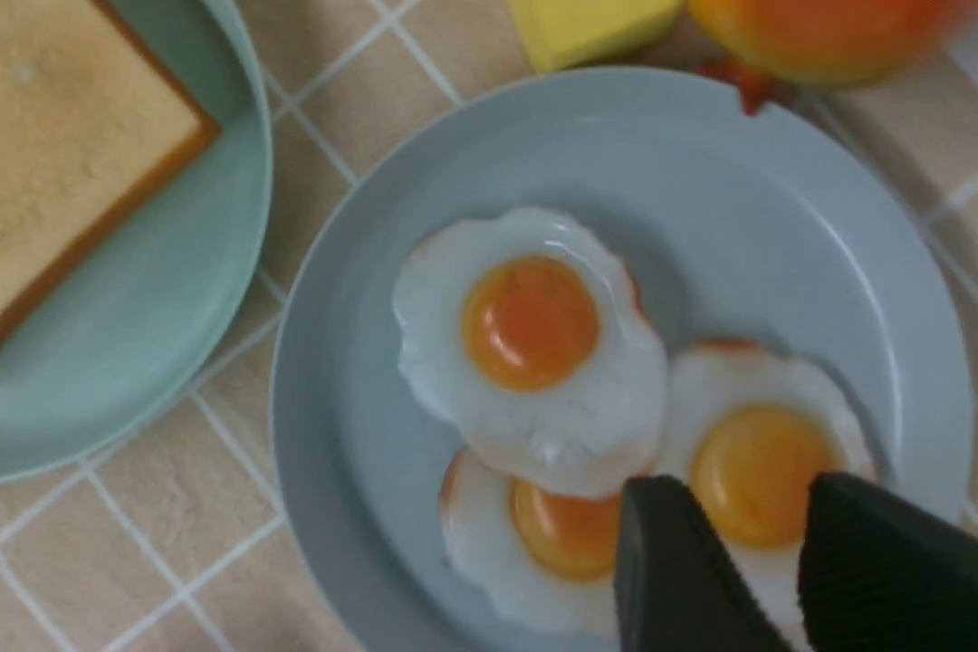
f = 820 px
Does a 7in opening suffice to grasp the egg across its width? Answer: yes
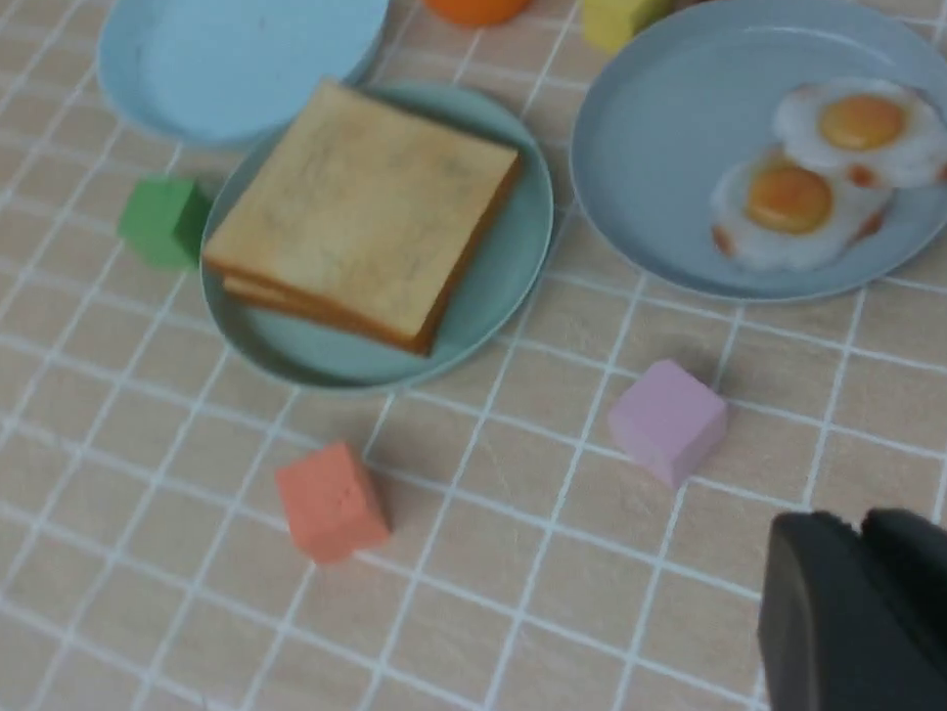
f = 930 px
Does a 0.74in opening suffice to grasp the pink cube across its width? Answer: no
